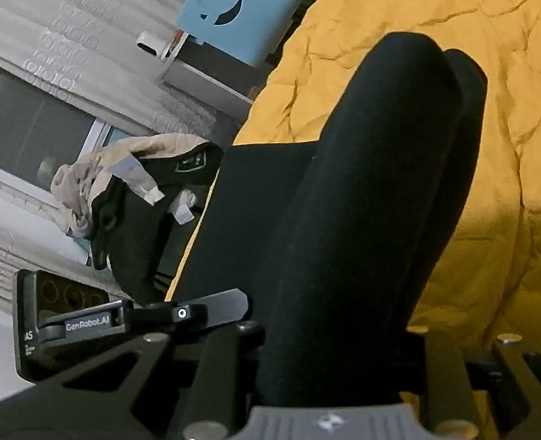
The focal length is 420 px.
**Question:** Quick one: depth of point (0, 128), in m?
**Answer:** 2.183 m

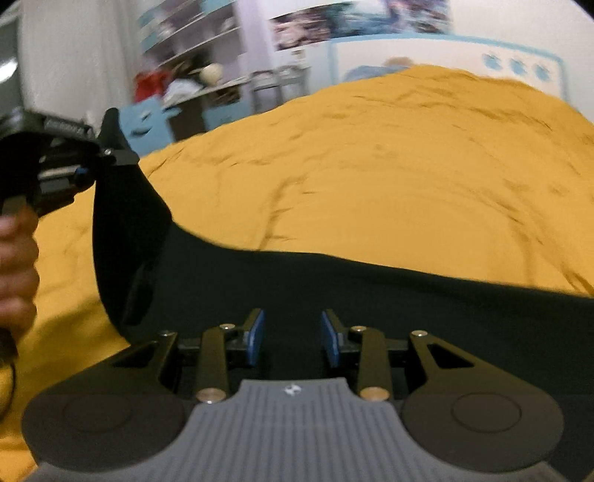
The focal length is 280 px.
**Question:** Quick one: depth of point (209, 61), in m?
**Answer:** 2.006 m

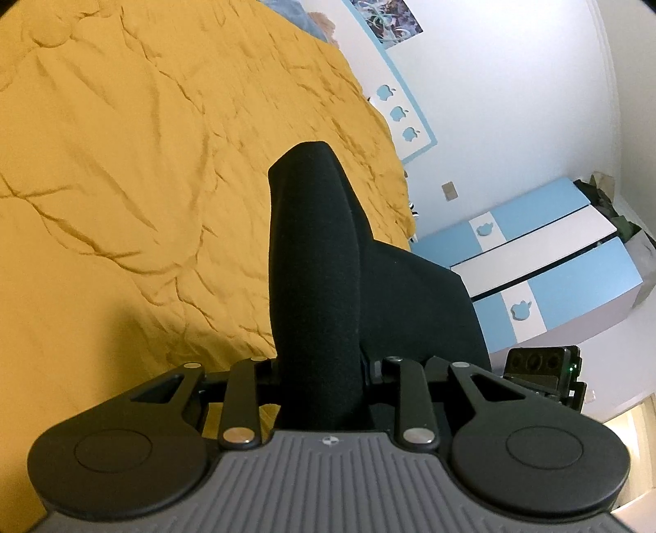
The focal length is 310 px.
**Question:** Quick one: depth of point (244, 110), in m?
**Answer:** 0.558 m

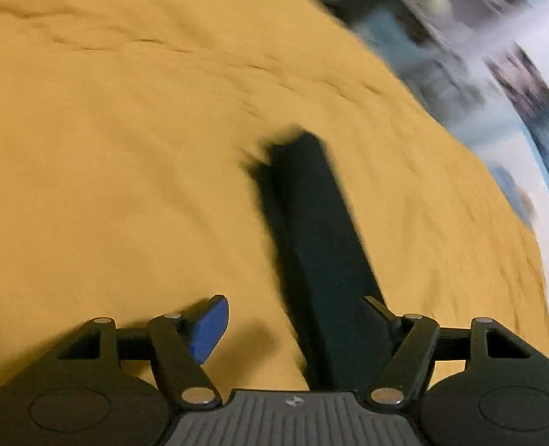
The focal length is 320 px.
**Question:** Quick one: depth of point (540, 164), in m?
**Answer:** 1.415 m

